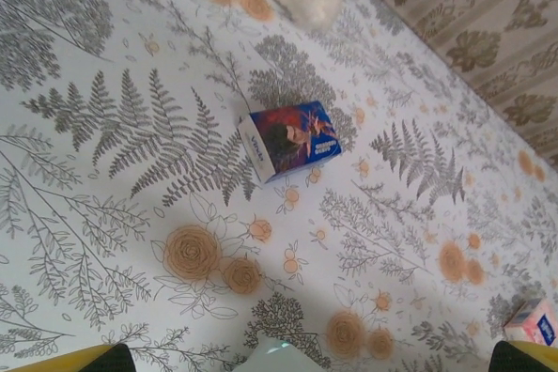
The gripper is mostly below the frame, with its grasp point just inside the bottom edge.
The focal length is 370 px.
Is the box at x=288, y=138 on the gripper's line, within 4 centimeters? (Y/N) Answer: Y
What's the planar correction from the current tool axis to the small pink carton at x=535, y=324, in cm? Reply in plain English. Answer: You'd move 27.3 centimeters to the right and 22.1 centimeters down.
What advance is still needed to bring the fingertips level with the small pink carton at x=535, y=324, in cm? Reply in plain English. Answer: That'd be 26.8 centimeters.
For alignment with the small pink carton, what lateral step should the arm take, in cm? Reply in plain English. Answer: About 27.3 centimeters to the right, I think.
